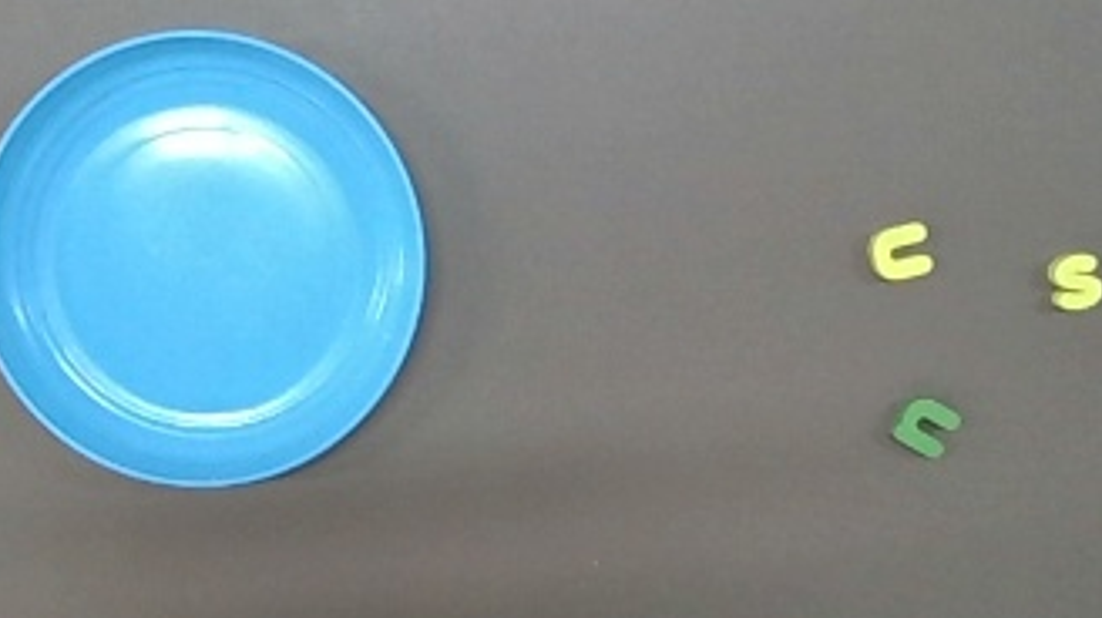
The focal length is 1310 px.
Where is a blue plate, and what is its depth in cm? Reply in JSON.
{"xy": [196, 256], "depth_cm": 58.0}
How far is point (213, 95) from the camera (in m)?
0.57
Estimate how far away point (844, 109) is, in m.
0.57
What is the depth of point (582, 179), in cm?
57.6
